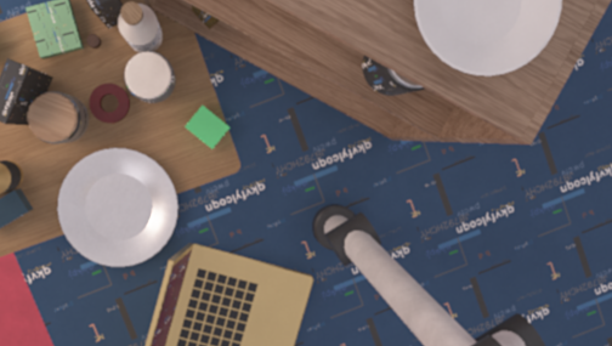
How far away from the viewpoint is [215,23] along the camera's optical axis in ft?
3.85

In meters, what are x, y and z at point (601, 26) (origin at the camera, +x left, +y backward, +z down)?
(-0.527, -1.301, -0.262)

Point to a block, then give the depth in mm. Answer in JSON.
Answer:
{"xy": [207, 126], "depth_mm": 1175}

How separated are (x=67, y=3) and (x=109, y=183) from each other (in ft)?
1.03

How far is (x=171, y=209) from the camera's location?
1.19m

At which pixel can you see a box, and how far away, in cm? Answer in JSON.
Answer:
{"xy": [16, 92], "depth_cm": 98.8}

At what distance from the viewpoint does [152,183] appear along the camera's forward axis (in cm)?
118.4

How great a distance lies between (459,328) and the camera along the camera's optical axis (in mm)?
796

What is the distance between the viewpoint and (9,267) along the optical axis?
2.06m

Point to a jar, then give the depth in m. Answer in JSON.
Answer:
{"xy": [57, 118], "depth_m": 1.058}

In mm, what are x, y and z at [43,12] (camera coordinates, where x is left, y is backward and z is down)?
(442, -1124, -271)

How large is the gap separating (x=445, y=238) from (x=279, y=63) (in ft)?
1.44

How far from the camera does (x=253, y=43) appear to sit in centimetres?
119.4

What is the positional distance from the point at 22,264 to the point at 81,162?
0.705ft

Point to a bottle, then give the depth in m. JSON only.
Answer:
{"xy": [140, 27], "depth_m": 0.995}

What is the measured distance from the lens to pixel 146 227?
3.908ft

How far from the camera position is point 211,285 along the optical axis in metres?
1.21
